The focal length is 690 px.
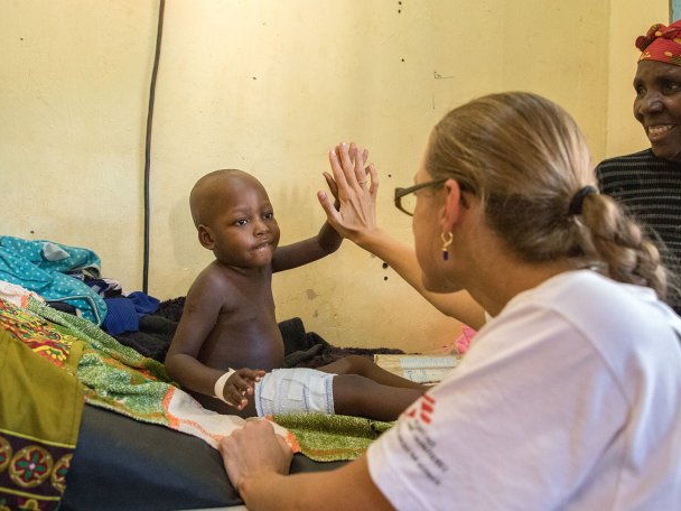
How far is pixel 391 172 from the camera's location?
8.71 ft

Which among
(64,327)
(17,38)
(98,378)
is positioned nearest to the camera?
(98,378)

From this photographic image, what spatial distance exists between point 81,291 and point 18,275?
19 cm

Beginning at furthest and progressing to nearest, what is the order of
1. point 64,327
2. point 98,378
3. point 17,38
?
point 17,38 > point 64,327 > point 98,378

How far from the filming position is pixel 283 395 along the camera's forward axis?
5.87 ft

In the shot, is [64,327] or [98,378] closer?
[98,378]

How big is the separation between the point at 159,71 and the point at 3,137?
0.58 metres

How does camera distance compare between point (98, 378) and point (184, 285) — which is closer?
point (98, 378)

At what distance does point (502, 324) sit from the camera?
0.81m

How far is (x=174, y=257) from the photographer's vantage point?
254 centimetres

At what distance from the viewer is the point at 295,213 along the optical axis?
260 centimetres

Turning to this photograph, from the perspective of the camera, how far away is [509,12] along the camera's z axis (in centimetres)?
268

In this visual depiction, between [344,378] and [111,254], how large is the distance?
1128 mm

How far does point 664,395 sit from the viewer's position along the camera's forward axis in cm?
75

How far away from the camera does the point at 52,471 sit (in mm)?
1252

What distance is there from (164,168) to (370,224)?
101 cm

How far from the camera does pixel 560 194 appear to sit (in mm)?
932

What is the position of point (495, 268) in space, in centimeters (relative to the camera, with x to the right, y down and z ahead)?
(22, 2, 98)

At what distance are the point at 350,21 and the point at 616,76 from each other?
1.08 metres

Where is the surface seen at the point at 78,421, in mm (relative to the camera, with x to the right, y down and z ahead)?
(-491, 313, 1308)

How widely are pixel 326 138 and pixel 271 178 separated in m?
0.26

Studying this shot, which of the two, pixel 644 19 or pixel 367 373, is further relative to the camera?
pixel 644 19

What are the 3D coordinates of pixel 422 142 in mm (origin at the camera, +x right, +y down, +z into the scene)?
(321, -438, 2670)
